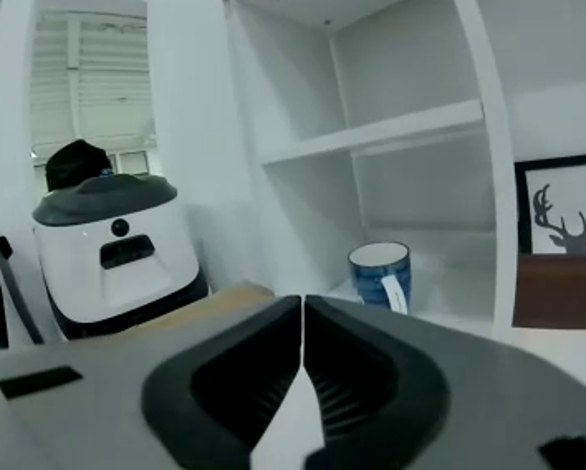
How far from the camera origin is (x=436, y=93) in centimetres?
32.0

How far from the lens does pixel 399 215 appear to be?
0.456 metres

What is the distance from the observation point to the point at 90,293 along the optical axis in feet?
2.081

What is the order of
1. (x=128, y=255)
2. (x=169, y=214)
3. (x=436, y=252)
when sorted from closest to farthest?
(x=436, y=252)
(x=128, y=255)
(x=169, y=214)

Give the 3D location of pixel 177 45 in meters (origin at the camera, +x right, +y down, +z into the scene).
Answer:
(-0.562, -0.854, 0.899)

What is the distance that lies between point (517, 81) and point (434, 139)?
162 millimetres

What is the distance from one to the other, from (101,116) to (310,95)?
4124mm

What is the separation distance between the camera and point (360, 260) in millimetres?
321

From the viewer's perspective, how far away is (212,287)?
1.007 metres

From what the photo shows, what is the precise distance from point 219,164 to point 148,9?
1531 mm

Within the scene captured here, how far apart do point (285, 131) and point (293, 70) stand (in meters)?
0.110

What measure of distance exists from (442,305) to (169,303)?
2.624ft

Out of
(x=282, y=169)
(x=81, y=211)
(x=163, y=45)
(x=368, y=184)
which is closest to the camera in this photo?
(x=282, y=169)

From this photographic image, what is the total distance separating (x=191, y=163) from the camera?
103.3 centimetres

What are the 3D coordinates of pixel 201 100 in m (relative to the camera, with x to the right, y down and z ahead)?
(-0.365, -0.505, 0.842)

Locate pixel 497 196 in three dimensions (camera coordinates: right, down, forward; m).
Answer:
(0.148, -0.021, 0.148)

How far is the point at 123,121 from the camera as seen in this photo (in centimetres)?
320.9

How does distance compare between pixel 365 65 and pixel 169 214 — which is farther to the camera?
pixel 169 214

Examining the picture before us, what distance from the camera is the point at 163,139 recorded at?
1.282 m

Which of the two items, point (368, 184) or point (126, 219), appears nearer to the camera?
point (368, 184)

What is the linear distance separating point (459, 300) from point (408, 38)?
42.0 cm

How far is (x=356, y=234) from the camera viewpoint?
0.483 m

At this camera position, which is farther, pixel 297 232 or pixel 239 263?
pixel 239 263
